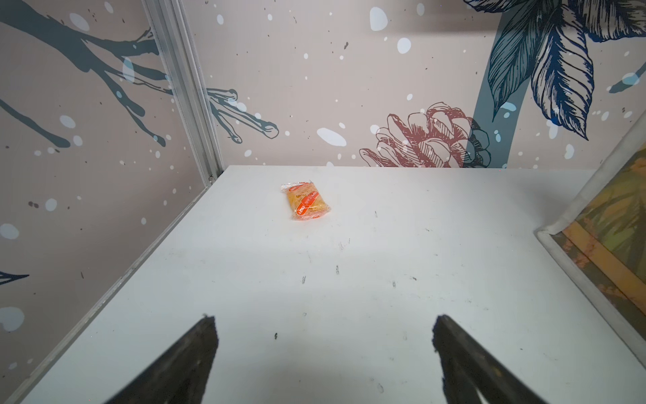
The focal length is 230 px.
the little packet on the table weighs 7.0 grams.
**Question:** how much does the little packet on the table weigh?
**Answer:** the little packet weighs 7.0 grams.

**Question:** What's the grasp width for the orange snack packet located at (305, 202)? Give it in metres. Format: JSON
**Answer:** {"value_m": 0.048}

**Question:** depth of the orange snack packet located at (305, 202)
Give it in metres. Format: JSON
**Answer:** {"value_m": 0.339}

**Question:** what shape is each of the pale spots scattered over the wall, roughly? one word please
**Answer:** oval

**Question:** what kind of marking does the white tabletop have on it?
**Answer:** it has small dark specks and scuff marks scattered across it.

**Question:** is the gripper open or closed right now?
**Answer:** it's open

